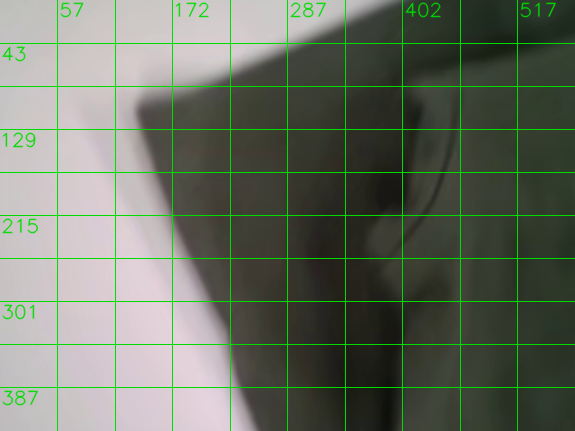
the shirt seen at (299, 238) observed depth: 26.0 cm
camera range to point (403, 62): 27.7 cm
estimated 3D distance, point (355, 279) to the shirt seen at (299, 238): 2.2 cm
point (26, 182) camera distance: 24.3 cm
